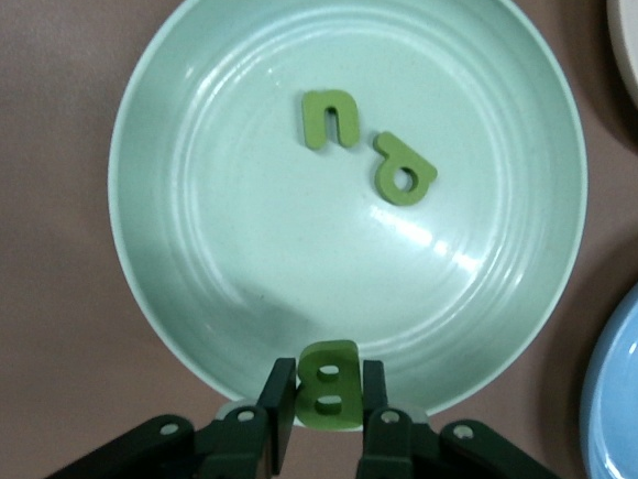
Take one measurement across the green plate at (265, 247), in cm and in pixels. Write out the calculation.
Actual size ~ 19.6 cm
Edge pixels: (109, 189), (585, 189)
Apparent size = 585 - 109 = 476 px
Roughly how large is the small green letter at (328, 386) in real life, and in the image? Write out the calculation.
Actual size ~ 3.1 cm
Edge pixels: (328, 341), (328, 429)
Apparent size = 429 - 341 = 88 px
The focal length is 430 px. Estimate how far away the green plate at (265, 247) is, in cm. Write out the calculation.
Distance from the camera = focal length * actual size / apparent size = 430 * 19.6 / 476 = 17.7 cm
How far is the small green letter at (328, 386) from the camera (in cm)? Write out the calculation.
Distance from the camera = focal length * actual size / apparent size = 430 * 3.1 / 88 = 15.1 cm
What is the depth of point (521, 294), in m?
0.202
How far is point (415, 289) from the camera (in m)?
0.203
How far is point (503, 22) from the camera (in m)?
0.179
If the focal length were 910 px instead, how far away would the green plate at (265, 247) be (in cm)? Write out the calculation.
Distance from the camera = focal length * actual size / apparent size = 910 * 19.6 / 476 = 37.5 cm
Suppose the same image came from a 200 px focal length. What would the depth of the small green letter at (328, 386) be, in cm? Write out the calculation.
Distance from the camera = focal length * actual size / apparent size = 200 * 3.1 / 88 = 7.0 cm
